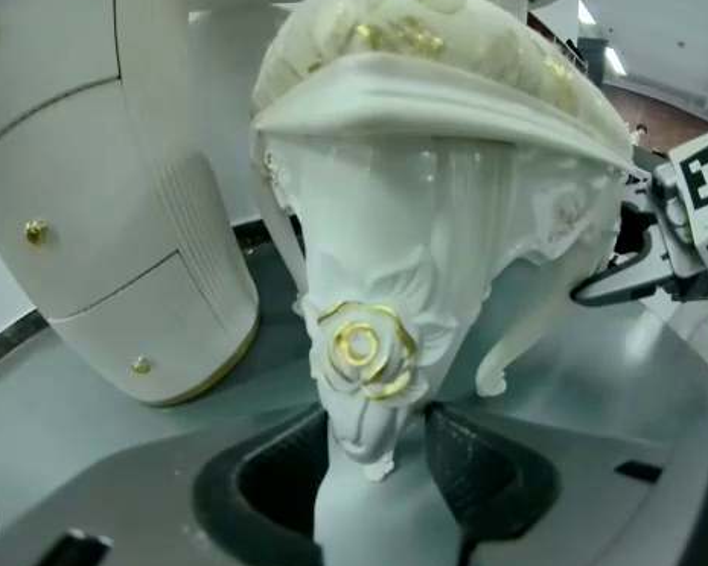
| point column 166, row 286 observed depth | 274 mm. |
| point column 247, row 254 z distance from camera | 719 mm. |
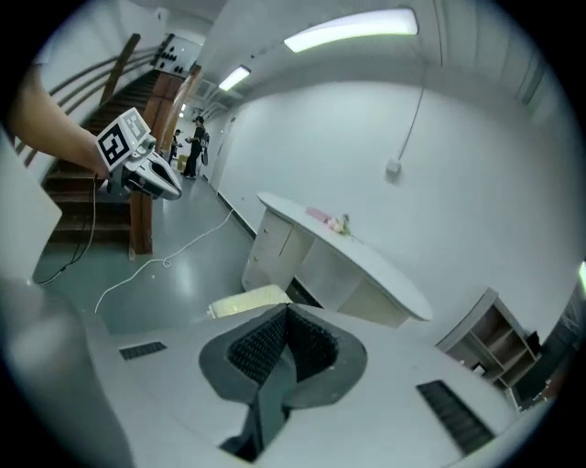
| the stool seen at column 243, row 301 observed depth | 528 mm. |
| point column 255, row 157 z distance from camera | 1788 mm. |
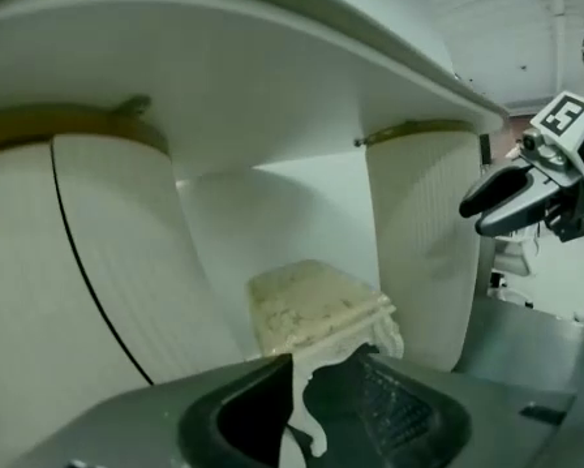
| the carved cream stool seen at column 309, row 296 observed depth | 384 mm. |
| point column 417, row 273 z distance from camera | 397 mm. |
